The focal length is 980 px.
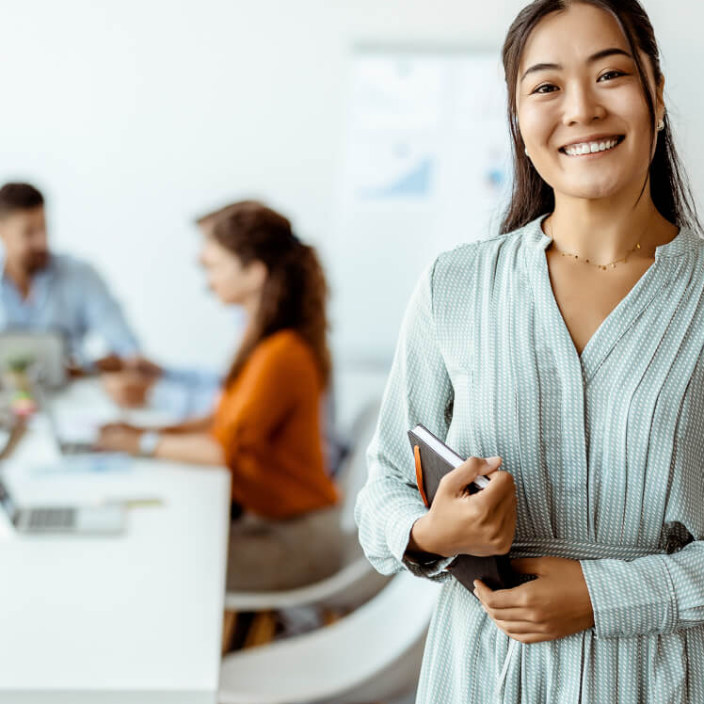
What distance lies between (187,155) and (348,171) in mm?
643

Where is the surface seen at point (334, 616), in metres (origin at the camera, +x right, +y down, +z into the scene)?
(-0.05, 0.69, 2.55)

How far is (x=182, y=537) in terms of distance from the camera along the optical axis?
209cm

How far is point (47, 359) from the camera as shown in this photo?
11.3 ft

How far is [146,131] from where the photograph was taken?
3.86 metres

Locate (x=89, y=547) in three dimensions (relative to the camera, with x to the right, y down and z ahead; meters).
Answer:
(-0.54, 0.40, 2.01)

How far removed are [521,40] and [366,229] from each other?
285cm

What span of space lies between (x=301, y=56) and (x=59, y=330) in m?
1.39

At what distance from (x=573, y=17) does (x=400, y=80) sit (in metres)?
2.79

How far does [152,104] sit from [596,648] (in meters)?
3.23

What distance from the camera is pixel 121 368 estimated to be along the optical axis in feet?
12.4

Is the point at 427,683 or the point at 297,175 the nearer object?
the point at 427,683

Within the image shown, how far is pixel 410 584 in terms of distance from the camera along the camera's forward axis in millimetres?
2017

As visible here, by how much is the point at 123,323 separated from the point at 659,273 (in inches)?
120

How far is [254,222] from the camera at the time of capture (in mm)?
2552

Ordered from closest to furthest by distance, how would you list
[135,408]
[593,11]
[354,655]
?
[593,11] < [354,655] < [135,408]

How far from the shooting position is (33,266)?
372cm

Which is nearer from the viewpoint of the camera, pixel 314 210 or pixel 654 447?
pixel 654 447

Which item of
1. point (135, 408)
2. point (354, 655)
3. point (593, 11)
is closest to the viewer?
point (593, 11)

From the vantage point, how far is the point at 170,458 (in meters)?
2.67

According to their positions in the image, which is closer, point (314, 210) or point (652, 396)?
point (652, 396)

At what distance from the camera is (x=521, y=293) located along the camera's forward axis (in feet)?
3.60

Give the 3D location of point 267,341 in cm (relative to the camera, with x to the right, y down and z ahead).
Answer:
(-22, -3, 252)
